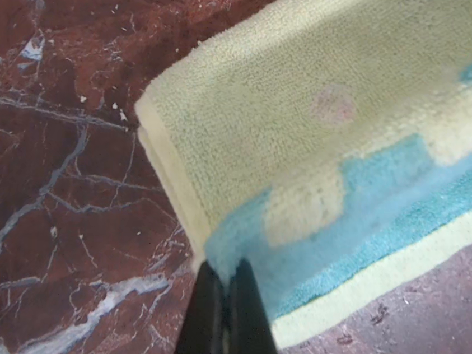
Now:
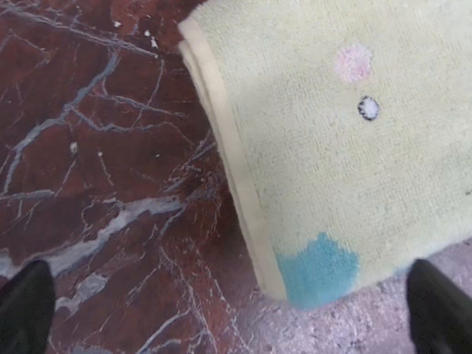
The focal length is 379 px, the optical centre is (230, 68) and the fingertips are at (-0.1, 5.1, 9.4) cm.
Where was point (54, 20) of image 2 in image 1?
[18, 101]
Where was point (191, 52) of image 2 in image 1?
[145, 136]
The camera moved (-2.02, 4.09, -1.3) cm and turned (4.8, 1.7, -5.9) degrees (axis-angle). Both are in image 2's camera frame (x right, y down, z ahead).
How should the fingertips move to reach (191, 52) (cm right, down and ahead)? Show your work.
Same point in image 1: (145, 136)
Lens distortion: small
With the camera's turn undone = (145, 136) rotated by (-4.8, -1.7, 5.9) degrees = (123, 160)
Shift in y = 160 - 52 = 108 px
Pixels from centre = 160 - 68 = 92 px
Depth = (focal length * move down - pixels from centre * move ahead) / shift = (379 * 4.09 - 92 * (-1.3)) / 108 = (1550.11 - (-119.6)) / 108 = 1669.71 / 108 = 15.5 cm
Right of the camera = (x - centre x) * depth / focal length = (191 - 230) * 15.5 / 379 = -1.6 cm
Down from the camera = (y - centre y) * depth / focal length = (52 - 68) * 15.5 / 379 = -0.7 cm
Offset = (right, down, depth) - fingertips = (-1.6, -0.7, 15.5) - (-0.1, 5.1, 9.4) = (-1.5, -5.8, 6.1) cm
If I closed now, would that point be between the fingertips? no
